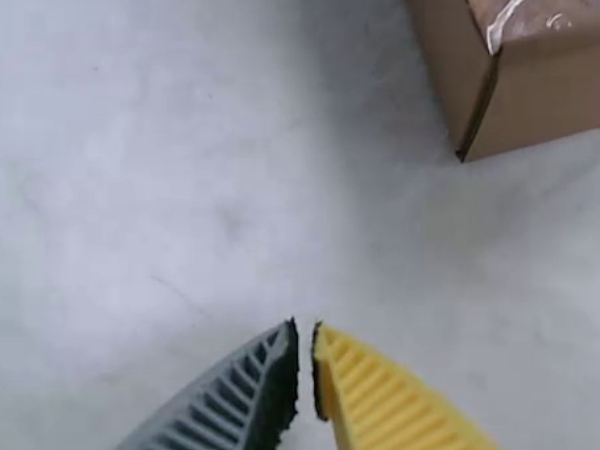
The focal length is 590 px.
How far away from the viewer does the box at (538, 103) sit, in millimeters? 152 millimeters
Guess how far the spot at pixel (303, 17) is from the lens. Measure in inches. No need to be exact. 8 inches
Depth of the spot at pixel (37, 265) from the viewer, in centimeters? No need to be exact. 18 centimeters
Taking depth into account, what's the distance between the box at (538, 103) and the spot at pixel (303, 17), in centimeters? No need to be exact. 8 centimeters
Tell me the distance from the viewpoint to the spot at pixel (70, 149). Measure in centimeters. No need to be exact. 19 centimeters
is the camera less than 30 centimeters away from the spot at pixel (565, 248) yes
